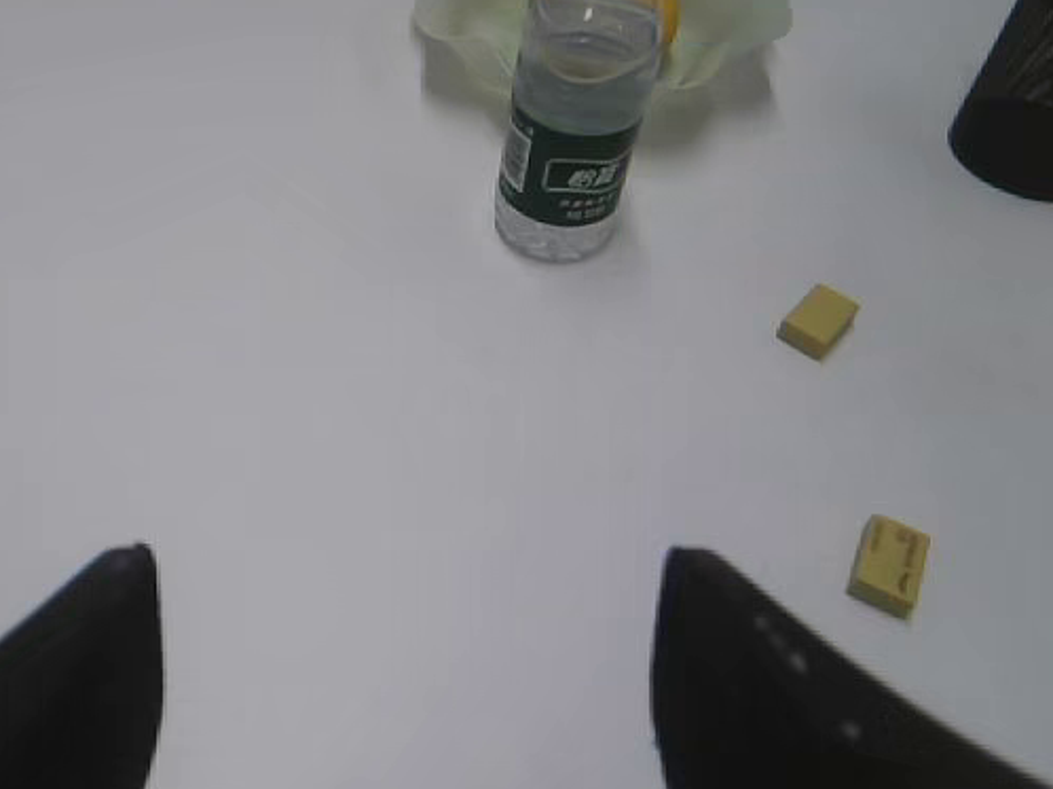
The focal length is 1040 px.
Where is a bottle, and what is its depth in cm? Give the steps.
Position in the image: (588, 58)
Endpoints: (522, 51), (654, 78)
Size in pixels = √((654 − 522)² + (78 − 51)²) = 135 px
Actual size ≈ 5.6 cm
Distance from the camera = focal length × actual size / size in pixels = 1040 × 5.6 / 135 = 43.1 cm
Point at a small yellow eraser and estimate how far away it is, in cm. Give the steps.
Position in the image: (891, 561)
Endpoints: (877, 608), (902, 523)
Size in pixels = √((902 − 877)² + (608 − 523)²) = 89 px
Actual size ≈ 3.4 cm
Distance from the camera = focal length × actual size / size in pixels = 1040 × 3.4 / 89 = 39.7 cm
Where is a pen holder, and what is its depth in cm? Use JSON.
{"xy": [1003, 136], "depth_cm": 53.5}
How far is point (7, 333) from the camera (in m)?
0.463
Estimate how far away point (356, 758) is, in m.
0.344
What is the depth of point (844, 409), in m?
0.445
